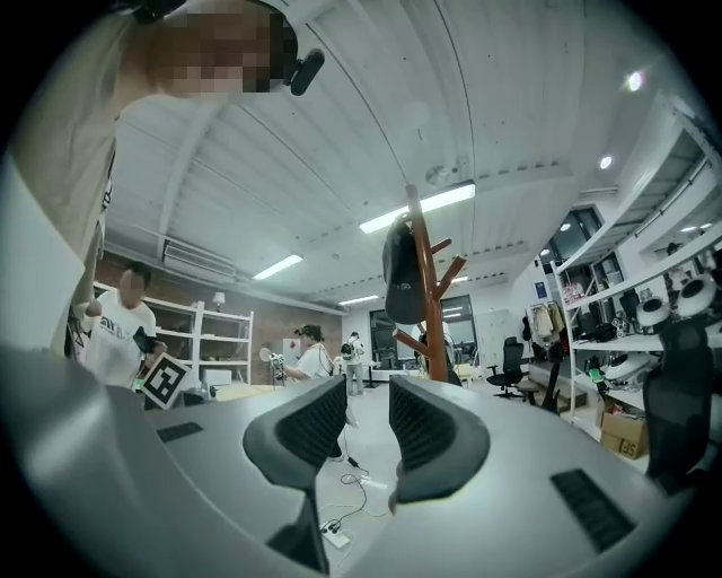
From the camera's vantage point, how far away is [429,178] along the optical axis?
1141mm

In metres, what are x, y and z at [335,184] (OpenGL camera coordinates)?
(-0.308, 1.145, -1.605)

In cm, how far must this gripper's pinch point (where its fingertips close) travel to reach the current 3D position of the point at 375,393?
497.9

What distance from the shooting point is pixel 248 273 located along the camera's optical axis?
339.8 centimetres

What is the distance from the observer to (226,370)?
2.383m

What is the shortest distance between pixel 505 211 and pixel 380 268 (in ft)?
8.247

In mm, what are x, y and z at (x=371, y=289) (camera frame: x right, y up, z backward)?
(189, 92, -4585)

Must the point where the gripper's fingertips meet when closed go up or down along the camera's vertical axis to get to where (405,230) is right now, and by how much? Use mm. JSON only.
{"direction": "up", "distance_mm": 213}

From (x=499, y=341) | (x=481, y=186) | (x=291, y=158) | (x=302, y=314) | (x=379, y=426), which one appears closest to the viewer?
(x=291, y=158)

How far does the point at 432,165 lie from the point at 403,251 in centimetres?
162.7

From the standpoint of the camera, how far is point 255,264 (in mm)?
3083

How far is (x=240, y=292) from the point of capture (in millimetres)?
3396

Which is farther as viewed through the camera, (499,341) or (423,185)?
(499,341)

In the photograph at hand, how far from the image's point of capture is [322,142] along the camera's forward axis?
1.157 metres

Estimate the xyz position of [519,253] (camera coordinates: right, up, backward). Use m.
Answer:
(3.148, 0.807, -2.710)

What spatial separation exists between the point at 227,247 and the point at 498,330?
6.287 meters

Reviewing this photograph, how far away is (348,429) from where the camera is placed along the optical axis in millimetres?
2257

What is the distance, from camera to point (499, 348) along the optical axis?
11.948ft

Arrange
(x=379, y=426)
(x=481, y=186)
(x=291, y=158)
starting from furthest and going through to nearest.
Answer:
(x=379, y=426) → (x=481, y=186) → (x=291, y=158)

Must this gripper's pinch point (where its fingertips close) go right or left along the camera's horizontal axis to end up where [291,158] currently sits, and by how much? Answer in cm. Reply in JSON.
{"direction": "left", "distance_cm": 66.9}

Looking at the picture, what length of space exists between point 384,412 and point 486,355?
3.068 m

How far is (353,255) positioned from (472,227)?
206.2cm

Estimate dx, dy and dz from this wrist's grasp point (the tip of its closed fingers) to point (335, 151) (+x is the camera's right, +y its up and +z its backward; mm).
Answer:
(-253, 1315, -1146)

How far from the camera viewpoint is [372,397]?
153.30 inches

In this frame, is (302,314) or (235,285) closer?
(235,285)

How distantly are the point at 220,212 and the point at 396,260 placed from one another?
99.98 inches
